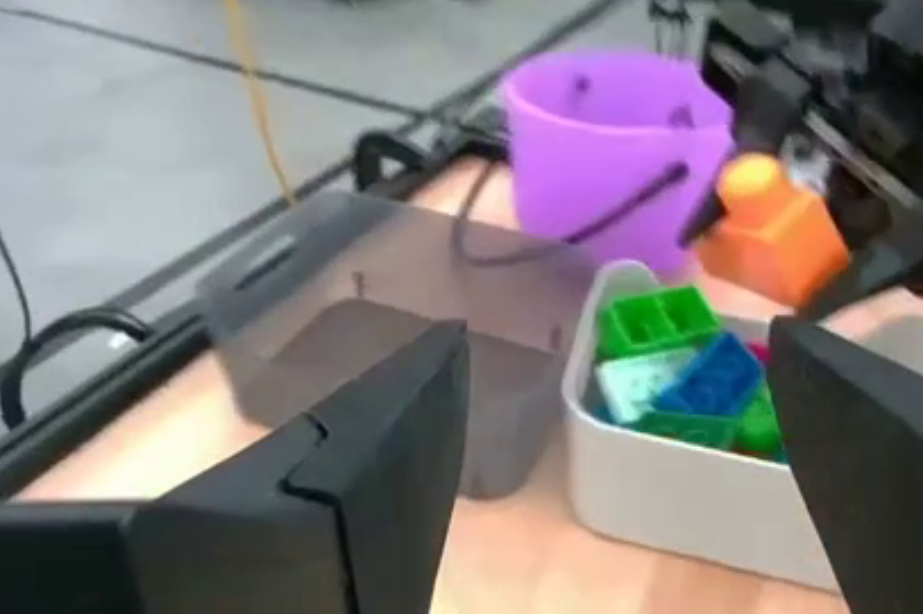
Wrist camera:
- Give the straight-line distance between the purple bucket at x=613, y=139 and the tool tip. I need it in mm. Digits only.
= 371
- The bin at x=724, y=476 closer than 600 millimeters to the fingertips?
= yes
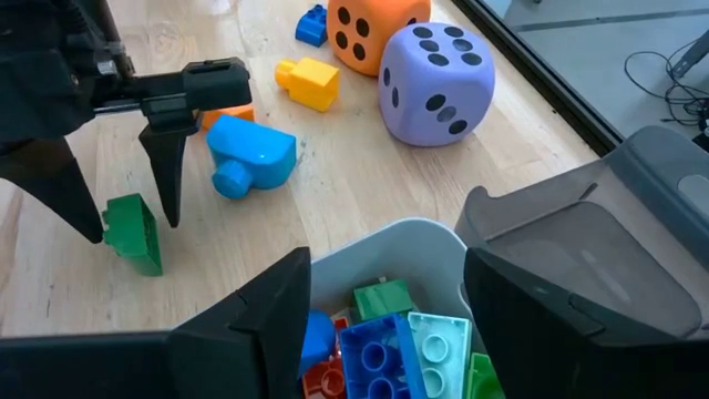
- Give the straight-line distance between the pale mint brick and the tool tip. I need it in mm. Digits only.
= 86
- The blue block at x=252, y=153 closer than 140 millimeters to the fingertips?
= no
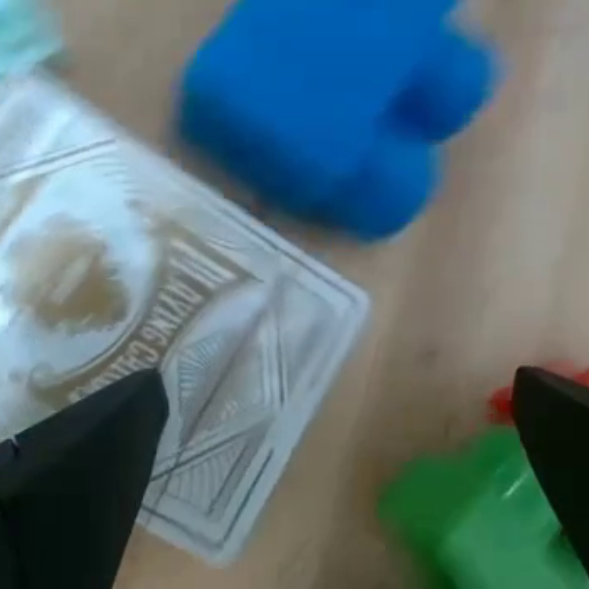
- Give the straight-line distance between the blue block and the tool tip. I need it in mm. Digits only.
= 63
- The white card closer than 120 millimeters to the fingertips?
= yes
